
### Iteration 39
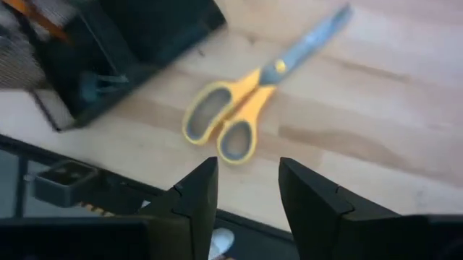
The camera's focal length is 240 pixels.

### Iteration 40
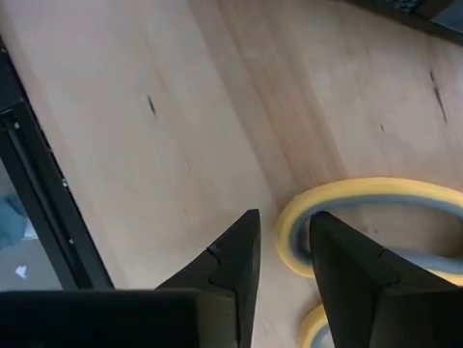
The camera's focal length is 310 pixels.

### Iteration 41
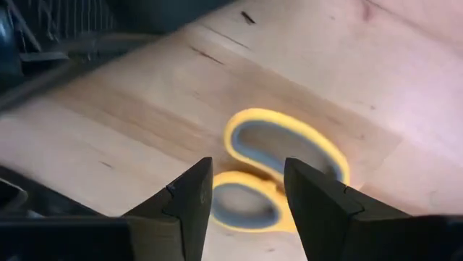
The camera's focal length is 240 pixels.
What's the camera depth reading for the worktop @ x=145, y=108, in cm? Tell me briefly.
13.2 centimetres.
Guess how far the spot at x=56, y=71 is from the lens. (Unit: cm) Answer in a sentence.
The spot at x=56, y=71 sits about 12.1 centimetres away.
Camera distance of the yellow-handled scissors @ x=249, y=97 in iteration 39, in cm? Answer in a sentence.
I'd say 23.1 centimetres.
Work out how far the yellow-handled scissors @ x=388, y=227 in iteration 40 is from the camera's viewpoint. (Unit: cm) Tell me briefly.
10.1 centimetres or so.
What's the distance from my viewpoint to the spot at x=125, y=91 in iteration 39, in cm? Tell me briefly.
25.1 centimetres, roughly.
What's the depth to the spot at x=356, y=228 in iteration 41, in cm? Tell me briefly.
Roughly 5.7 centimetres.
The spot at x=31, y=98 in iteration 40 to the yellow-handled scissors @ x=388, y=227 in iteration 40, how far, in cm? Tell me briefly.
Best guess: 13.2 centimetres.
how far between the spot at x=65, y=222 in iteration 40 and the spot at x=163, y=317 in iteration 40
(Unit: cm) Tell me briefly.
About 10.2 centimetres apart.
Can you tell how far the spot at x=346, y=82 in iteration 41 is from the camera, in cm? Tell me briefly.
11.2 centimetres.
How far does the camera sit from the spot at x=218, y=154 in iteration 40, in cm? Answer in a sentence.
The spot at x=218, y=154 in iteration 40 sits about 10.8 centimetres away.
